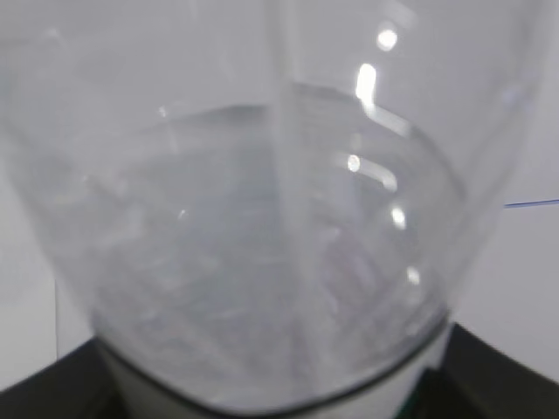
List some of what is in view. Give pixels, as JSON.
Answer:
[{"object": "bottle", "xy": [262, 218]}]

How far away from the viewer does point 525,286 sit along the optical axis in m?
0.247

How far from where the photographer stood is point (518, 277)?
9.86 inches

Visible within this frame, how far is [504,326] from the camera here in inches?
9.69

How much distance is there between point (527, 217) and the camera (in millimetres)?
263

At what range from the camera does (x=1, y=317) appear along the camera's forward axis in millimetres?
299

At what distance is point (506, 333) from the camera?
9.67 inches

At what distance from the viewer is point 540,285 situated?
245mm

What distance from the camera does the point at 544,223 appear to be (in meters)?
0.259
